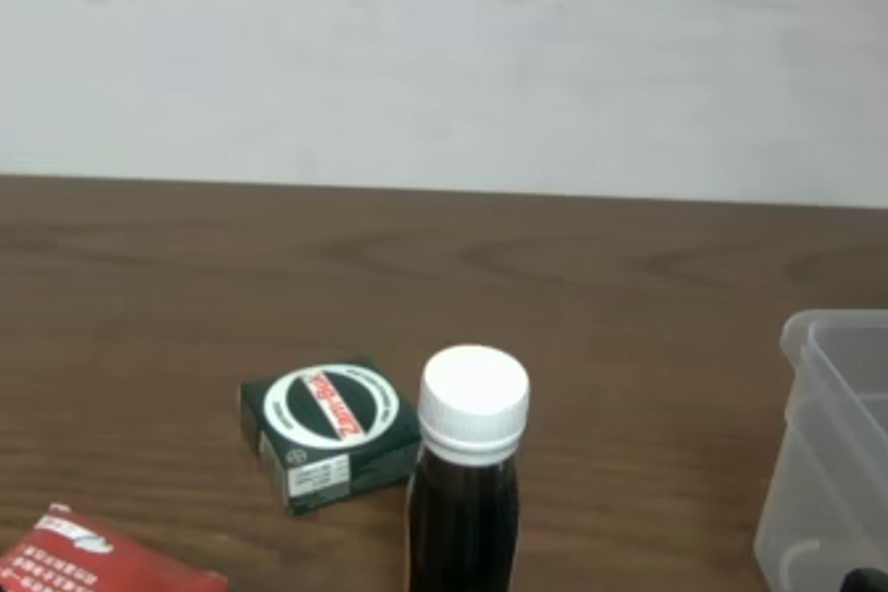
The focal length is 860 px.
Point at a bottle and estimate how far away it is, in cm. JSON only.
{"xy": [477, 389], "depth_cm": 22.9}
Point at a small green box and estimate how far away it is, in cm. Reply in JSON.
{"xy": [329, 418], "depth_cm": 35.1}
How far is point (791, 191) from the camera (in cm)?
62.0
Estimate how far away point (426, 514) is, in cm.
24.4
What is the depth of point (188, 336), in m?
0.448
